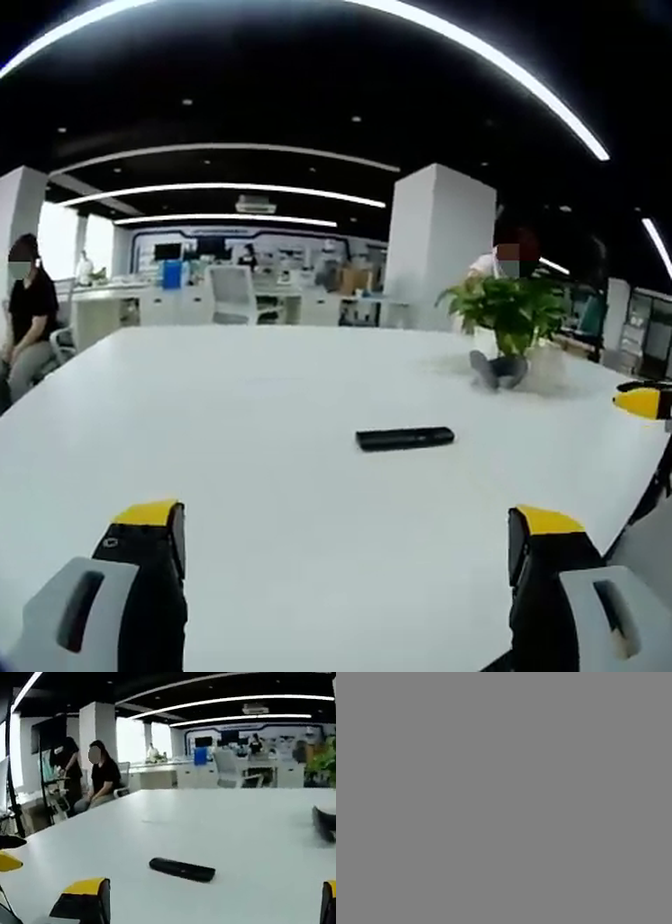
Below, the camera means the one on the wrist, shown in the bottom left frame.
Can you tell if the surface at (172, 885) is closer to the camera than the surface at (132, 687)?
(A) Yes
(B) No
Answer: (A) Yes
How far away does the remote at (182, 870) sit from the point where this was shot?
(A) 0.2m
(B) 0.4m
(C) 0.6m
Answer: (B) 0.4m
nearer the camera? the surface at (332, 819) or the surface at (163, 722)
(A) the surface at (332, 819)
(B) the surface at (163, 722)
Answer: (A) the surface at (332, 819)
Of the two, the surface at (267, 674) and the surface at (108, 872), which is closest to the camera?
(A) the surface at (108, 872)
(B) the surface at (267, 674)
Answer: (A) the surface at (108, 872)
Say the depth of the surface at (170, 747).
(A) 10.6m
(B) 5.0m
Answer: (B) 5.0m
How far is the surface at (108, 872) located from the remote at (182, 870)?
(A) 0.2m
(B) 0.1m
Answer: (A) 0.2m
